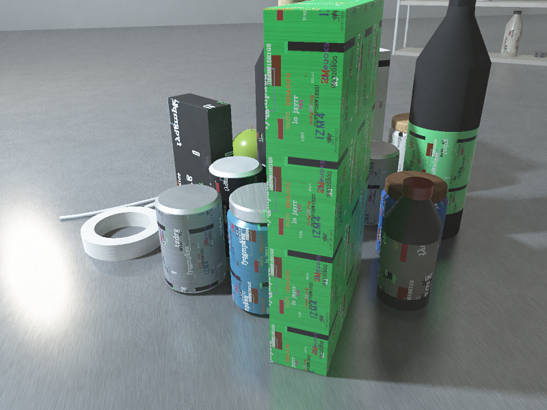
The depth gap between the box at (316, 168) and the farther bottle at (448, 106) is 8.6 in.
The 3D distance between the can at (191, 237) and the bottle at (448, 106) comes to 13.4 in.
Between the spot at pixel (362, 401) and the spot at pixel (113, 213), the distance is 17.3 in.
